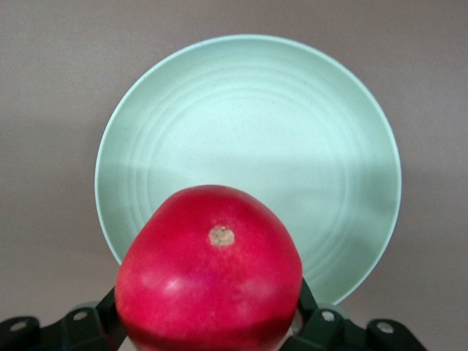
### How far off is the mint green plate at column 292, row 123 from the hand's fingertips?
126 millimeters

